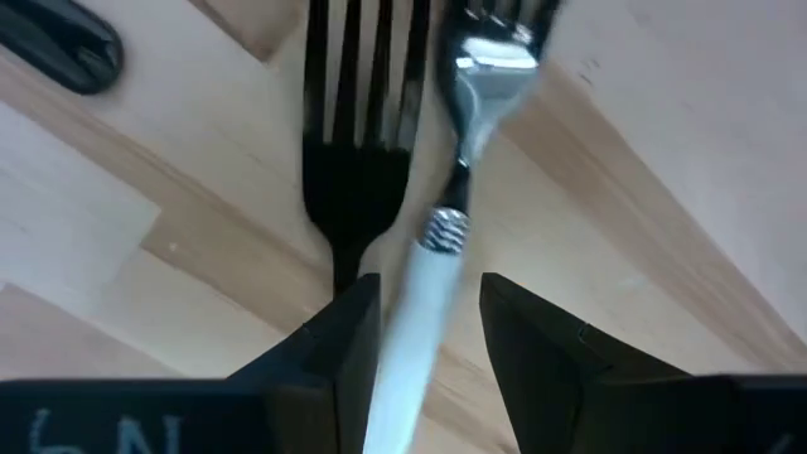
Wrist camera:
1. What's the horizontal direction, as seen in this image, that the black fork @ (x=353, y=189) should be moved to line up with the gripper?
Right.
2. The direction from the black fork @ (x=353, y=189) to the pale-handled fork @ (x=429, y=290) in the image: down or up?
Down.
